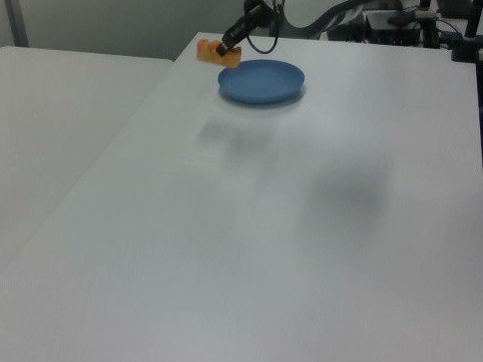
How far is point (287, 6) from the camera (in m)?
1.065
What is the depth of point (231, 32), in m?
1.250
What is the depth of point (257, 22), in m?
1.234
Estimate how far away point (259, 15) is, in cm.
122.0
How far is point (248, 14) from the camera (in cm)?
123.2
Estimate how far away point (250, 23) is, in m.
1.241
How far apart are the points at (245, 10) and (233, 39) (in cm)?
6.2
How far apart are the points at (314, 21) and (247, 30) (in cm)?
24.4
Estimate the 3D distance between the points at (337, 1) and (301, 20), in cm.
6.8
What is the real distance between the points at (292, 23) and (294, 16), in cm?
1.5
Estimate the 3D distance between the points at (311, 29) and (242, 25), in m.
0.221
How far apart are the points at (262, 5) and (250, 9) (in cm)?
2.5
